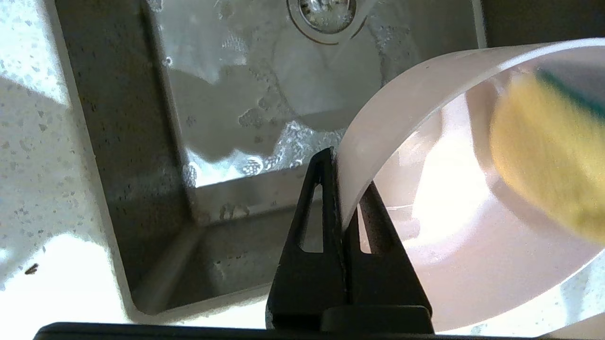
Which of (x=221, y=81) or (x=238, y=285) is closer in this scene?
(x=238, y=285)

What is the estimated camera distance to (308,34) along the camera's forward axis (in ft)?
1.41

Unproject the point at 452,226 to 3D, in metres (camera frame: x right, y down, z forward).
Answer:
(0.086, 0.031, 0.176)

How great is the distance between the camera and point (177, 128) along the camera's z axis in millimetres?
393

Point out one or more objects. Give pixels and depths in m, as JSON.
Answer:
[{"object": "bowl", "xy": [472, 212], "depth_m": 0.174}]

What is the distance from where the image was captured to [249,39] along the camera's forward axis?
413mm

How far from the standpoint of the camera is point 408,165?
165mm

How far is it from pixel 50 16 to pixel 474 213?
0.27 meters

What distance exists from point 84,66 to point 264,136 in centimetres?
23.3

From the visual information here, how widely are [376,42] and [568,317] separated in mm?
387

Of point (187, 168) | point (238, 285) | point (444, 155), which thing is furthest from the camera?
point (187, 168)

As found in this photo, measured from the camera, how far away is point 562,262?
14.7cm

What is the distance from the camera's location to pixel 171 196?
333 millimetres

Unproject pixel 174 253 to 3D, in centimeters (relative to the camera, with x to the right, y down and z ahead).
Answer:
(-12.3, 7.8, 29.4)

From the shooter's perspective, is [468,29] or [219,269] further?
[468,29]

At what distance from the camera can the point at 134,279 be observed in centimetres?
20.9

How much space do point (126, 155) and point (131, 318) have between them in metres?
0.12

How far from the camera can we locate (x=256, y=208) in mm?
416
